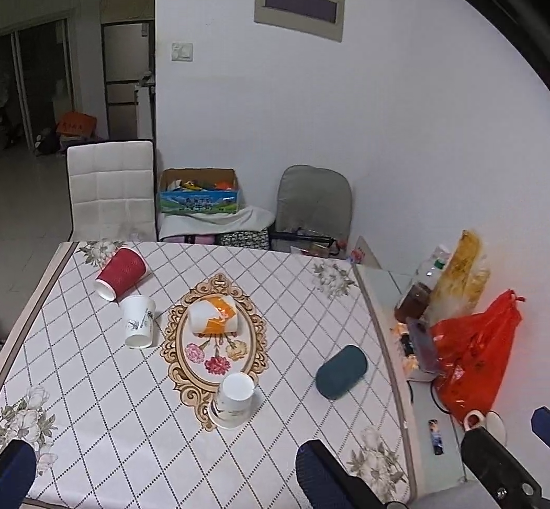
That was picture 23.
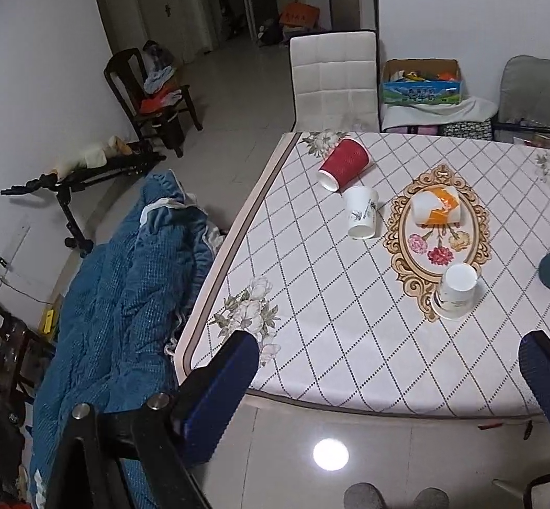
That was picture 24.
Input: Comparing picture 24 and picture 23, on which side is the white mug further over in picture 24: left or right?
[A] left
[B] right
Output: B
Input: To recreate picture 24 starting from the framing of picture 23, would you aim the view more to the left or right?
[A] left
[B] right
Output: A
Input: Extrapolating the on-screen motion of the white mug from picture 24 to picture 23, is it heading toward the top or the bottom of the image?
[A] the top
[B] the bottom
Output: B
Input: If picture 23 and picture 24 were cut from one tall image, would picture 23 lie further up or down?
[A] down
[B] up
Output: B
